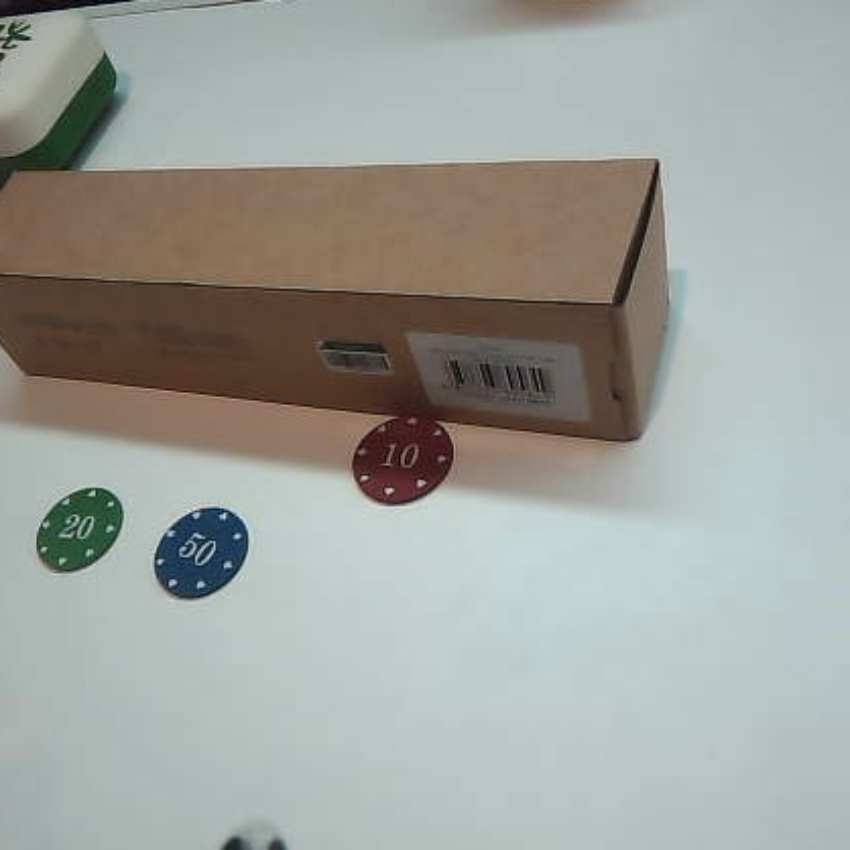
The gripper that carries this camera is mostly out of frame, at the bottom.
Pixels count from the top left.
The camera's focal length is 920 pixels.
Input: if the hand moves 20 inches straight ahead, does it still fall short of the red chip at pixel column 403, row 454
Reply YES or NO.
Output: NO
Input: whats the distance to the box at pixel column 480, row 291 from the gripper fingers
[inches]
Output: 8.8
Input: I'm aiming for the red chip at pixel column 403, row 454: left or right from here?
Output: right
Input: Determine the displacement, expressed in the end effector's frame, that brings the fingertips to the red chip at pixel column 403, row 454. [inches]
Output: right: 1.1, then down: 3.6, then forward: 9.5
